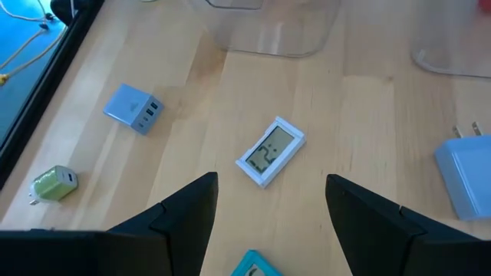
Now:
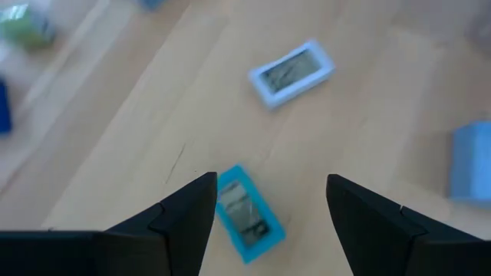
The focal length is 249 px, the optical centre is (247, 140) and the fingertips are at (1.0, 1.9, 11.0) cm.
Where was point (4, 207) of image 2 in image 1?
out of view
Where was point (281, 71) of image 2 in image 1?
[262, 152]
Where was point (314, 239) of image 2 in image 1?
out of view
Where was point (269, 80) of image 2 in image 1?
[254, 163]
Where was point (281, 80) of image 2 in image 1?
[264, 160]
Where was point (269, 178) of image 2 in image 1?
[283, 252]
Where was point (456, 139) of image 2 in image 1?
[438, 159]
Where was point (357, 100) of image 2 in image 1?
[337, 153]
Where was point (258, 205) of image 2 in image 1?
out of view
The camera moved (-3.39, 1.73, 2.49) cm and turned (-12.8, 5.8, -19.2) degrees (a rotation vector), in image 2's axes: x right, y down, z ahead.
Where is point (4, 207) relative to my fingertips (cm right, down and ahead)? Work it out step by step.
Same point in image 1: out of view, so can't triangulate
Depth ~ 20.7 cm
Right of the camera ~ -20.4 cm
Down from the camera ~ 5.6 cm
Offset = (right, down, depth) - fingertips = (-20.4, 5.6, 20.7) - (1.0, 1.9, 11.0) = (-21.4, 3.7, 9.7) cm
Would the fingertips close on that exact spot? no
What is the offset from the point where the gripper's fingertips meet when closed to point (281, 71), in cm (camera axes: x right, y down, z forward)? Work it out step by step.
Same point in image 1: (262, 152)
Lens distortion: small
Without the rotation = (262, 152) rotated by (12.8, -5.8, 19.2) degrees = (242, 97)
Disparity in x = 242 - 281 = -39 px
Pixels from centre = 242 - 247 = -5 px
Depth = (focal length * move right - pixels from centre * move ahead) / disparity = (249 * (-3.39) - (-5) * 2.49) / (-39) = (-844.11 - (-12.45)) / (-39) = -831.66 / (-39) = 21.3 cm
Right of the camera = (x - centre x) * depth / focal length = (281 - 247) * 21.3 / 249 = 2.9 cm
Down from the camera = (y - centre y) * depth / focal length = (71 - 140) * 21.3 / 249 = -5.9 cm
Offset = (right, down, depth) - fingertips = (2.9, -5.9, 21.3) - (1.0, 1.9, 11.0) = (1.9, -7.8, 10.3) cm
Would the fingertips close on that exact spot? no
